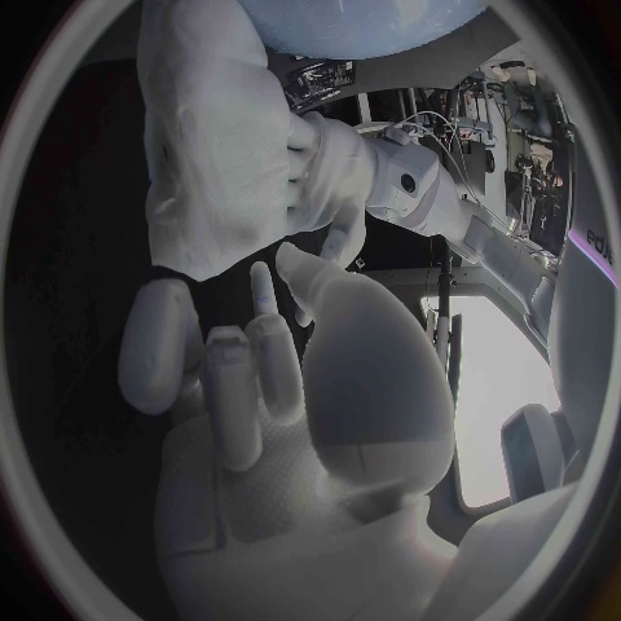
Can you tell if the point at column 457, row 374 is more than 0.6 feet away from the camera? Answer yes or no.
Yes
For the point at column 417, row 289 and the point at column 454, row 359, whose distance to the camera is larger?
The point at column 417, row 289
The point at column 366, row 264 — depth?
9.4 feet
